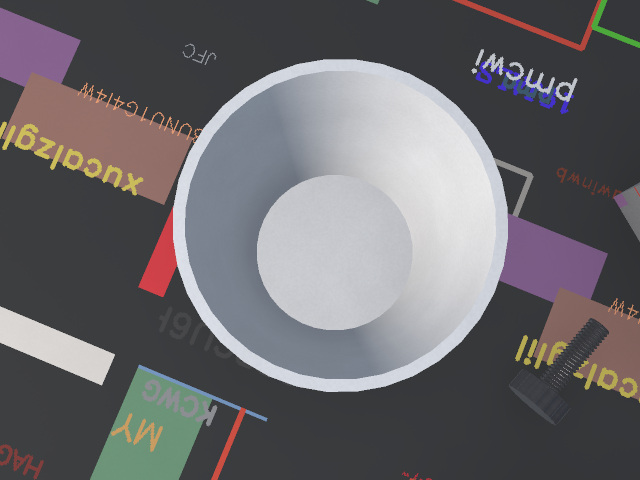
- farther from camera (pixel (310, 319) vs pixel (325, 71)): pixel (310, 319)
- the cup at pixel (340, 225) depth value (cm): 31
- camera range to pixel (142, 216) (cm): 31
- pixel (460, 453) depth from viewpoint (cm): 30
